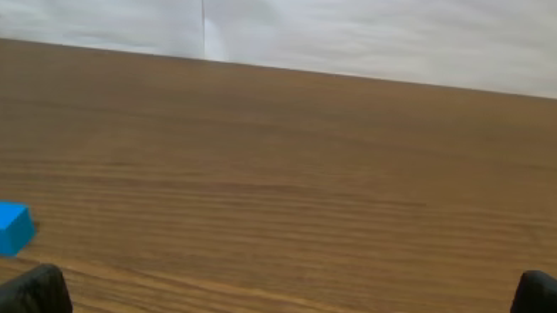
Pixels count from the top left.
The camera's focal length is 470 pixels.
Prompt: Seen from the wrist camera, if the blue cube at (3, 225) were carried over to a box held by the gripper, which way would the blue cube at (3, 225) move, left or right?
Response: right

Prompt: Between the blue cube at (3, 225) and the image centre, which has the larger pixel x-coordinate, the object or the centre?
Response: the centre

